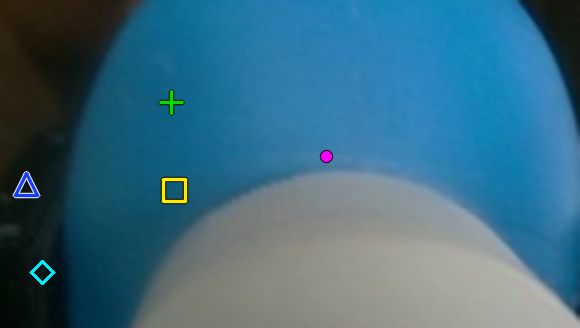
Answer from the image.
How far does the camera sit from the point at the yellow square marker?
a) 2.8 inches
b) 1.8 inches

a

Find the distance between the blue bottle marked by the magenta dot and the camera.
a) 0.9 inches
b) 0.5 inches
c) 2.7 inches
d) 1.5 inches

c

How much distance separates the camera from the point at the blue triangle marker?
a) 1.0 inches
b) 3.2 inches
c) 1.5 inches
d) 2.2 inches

b

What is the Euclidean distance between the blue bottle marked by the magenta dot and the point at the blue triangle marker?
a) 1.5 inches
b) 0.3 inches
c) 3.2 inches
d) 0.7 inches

a

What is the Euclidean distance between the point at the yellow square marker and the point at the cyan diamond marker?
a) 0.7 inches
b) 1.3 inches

a

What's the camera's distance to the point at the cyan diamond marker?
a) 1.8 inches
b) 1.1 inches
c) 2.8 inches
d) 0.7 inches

c

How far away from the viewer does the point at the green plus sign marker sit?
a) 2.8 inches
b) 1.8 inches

a

